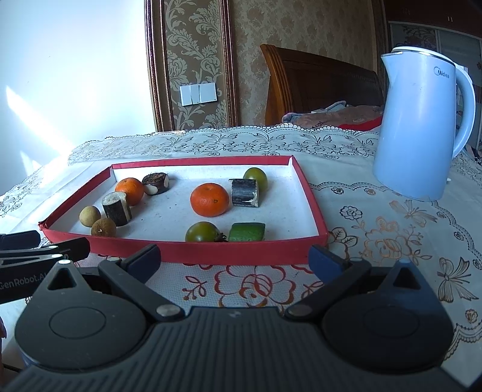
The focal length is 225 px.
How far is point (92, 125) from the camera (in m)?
0.77
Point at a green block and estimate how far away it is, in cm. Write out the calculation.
Position in the image: (247, 231)
Opposite edges: (229, 231), (264, 231)
Apparent span = 264 − 229 = 35 px
True span ≈ 3.0 cm
Distance from the camera = focal length × true span ÷ apparent span = 225 × 3.0 ÷ 35 = 19.3 cm
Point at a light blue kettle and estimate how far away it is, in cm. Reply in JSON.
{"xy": [419, 127], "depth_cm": 23.3}
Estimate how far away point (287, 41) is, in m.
1.14
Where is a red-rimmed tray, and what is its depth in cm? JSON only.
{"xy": [193, 250], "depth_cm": 18.4}
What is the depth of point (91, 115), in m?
0.75
